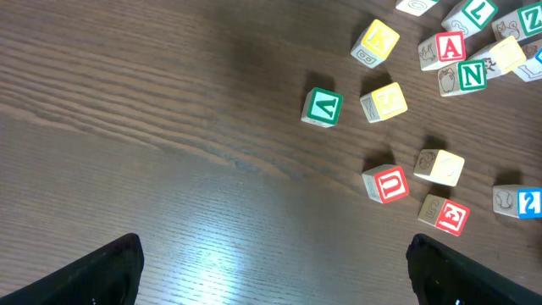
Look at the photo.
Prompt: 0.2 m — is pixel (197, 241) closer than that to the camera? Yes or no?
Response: No.

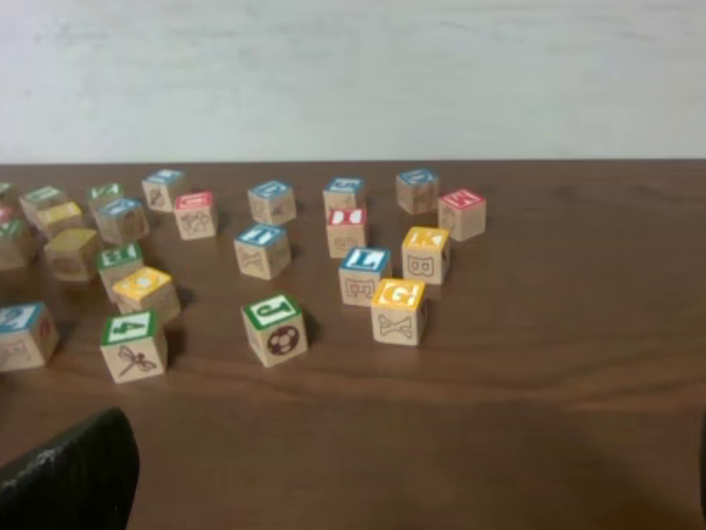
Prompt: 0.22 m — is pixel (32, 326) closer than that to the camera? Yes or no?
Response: No.

